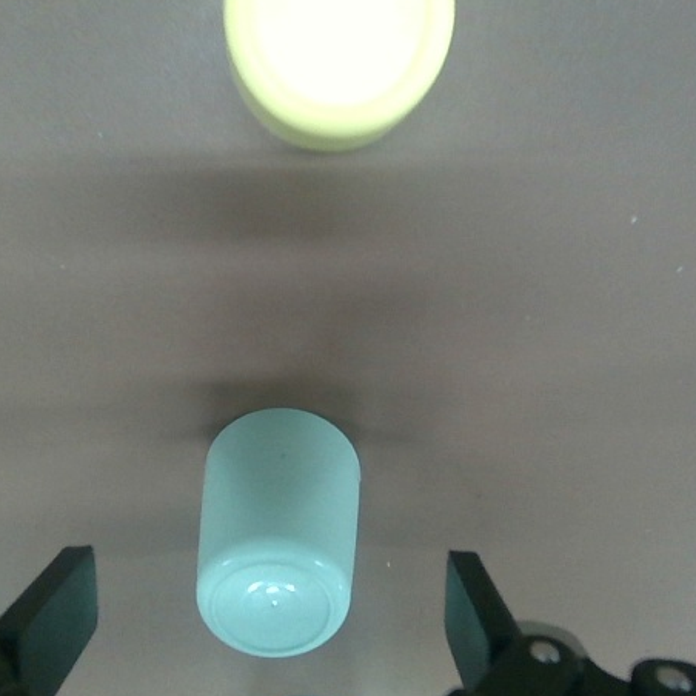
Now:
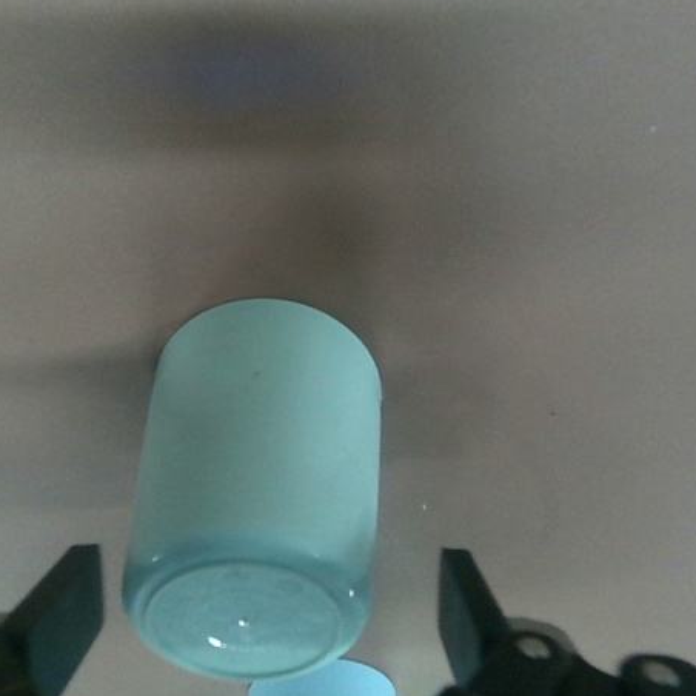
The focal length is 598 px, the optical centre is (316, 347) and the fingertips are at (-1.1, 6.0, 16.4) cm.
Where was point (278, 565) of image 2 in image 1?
[296, 567]
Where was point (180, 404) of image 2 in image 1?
[233, 470]
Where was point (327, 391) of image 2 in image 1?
[327, 470]
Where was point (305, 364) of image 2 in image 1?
[314, 452]
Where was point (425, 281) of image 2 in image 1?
[393, 403]
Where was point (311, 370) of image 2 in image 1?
[317, 456]
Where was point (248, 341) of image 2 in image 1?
[278, 434]
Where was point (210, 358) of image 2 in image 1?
[252, 443]
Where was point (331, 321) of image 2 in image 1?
[331, 426]
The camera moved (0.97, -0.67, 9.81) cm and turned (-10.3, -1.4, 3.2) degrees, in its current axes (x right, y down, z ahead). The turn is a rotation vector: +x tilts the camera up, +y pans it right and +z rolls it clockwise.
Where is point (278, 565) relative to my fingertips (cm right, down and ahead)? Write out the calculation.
In image 1: (296, 567)
Lens distortion: small
With the camera's turn undone = (296, 567) rotated by (10.3, 1.4, -3.2) degrees = (320, 452)
Parallax in y = 452 - 565 = -113 px
Pixels from centre = 452 - 347 = 105 px
Depth = (focal length * move down - pixels from centre * move ahead) / parallax = (598 * (-0.67) - 105 * 9.81) / (-113) = (-400.66 - 1030.05) / (-113) = -1430.71 / (-113) = 12.7 cm
Right of the camera = (x - centre x) * depth / focal length = (278 - 316) * 12.7 / 598 = -0.8 cm
Down from the camera = (y - centre y) * depth / focal length = (565 - 347) * 12.7 / 598 = 4.6 cm
Offset = (right, down, depth) - fingertips = (-0.8, 4.6, 12.7) - (-1.1, 6.0, 16.4) = (0.3, -1.4, -3.7) cm
If I closed now, would that point be between the fingertips? maybe
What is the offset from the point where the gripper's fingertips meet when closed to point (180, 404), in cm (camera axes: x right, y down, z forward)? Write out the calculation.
In image 1: (233, 470)
Lens distortion: small
With the camera's turn undone = (233, 470) rotated by (10.3, 1.4, -3.2) degrees = (253, 365)
Parallax in x = 253 - 180 = 73 px
Pixels from centre = 253 - 316 = -63 px
Depth = (focal length * move right - pixels from centre * move ahead) / parallax = (598 * 0.97 - (-63) * 9.81) / 73 = (580.06 - (-618.03)) / 73 = 1198.09 / 73 = 16.4 cm
Right of the camera = (x - centre x) * depth / focal length = (180 - 316) * 16.4 / 598 = -3.7 cm
Down from the camera = (y - centre y) * depth / focal length = (404 - 347) * 16.4 / 598 = 1.6 cm
Offset = (right, down, depth) - fingertips = (-3.7, 1.6, 16.4) - (-1.1, 6.0, 16.4) = (-2.6, -4.4, 0.0) cm
If I closed now, would that point be between the fingertips? no
